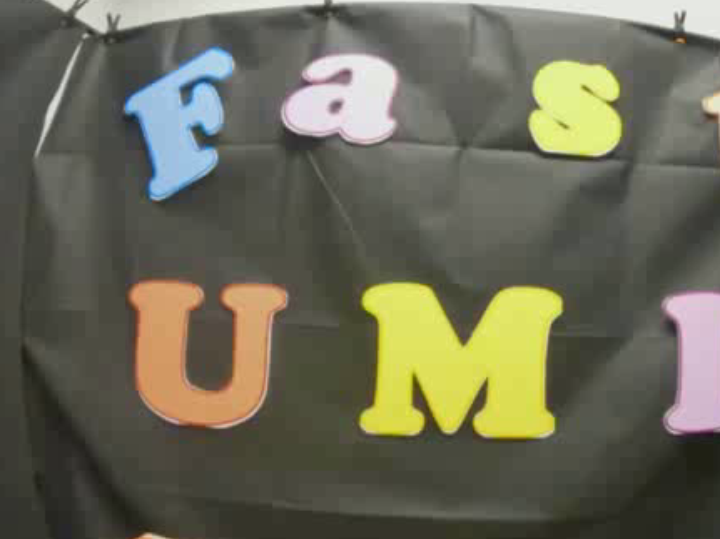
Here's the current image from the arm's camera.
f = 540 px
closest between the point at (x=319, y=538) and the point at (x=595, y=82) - The point at (x=319, y=538)
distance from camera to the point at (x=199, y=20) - 1183mm
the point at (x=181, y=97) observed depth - 1135mm
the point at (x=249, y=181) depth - 1053mm
